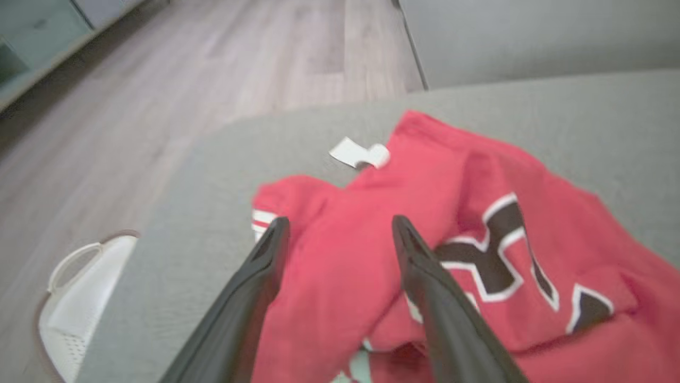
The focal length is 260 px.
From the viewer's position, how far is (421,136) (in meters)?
0.233

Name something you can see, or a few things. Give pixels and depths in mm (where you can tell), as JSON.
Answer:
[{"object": "pale wood-plank floor", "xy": [159, 80], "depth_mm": 1232}, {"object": "white perforated basket", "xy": [79, 298]}]

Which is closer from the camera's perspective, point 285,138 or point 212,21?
point 285,138

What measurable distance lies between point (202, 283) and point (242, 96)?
1.018 meters

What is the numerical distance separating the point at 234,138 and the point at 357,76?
0.842 meters

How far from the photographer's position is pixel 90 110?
116.2cm

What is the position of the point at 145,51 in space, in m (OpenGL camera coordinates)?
(-1.150, 0.898, -1.482)

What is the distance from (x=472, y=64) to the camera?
477mm

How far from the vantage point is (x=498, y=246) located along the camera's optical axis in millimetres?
103

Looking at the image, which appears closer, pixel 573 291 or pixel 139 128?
pixel 573 291

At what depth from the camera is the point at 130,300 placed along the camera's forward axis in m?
0.196

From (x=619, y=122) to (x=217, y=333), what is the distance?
336 mm

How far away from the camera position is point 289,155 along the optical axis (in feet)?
0.864

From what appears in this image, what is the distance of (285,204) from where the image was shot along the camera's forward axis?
0.174m

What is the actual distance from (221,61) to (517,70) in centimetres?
130.0

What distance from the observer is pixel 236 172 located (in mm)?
263

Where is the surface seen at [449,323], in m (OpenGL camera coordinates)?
(0.027, -0.030, -0.064)

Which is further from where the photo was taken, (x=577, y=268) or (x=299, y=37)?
(x=299, y=37)
